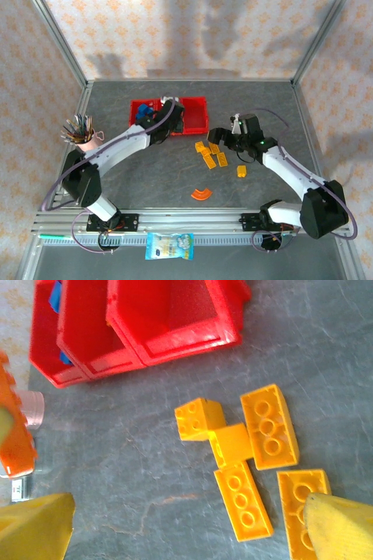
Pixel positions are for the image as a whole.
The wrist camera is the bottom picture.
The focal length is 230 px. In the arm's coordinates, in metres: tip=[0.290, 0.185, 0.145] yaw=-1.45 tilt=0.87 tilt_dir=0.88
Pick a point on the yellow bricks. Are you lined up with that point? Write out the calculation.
Yellow bricks: at (269, 426)
Where the gripper would land if it went straight down: (276, 478)
Error right in the picture ≈ -0.005 m
Error up in the picture ≈ 0.041 m
Picture right, in the arm's axes = (cos(yaw), sin(yaw)) = (cos(-1.45), sin(-1.45)) = (0.121, -0.993)
Picture up, in the arm's axes = (-sin(yaw), cos(yaw)) = (0.993, 0.121)
Move = error right * picture right + error up * picture up = -0.005 * (0.121, -0.993) + 0.041 * (0.993, 0.121) = (0.040, 0.010) m
New position = tip + move = (0.290, 0.185) + (0.040, 0.010) = (0.330, 0.195) m
Distance to move = sqrt(0.040^2 + 0.010^2) = 0.041 m
Lined up (within 0.02 m)? 0.041 >= 0.02, so no
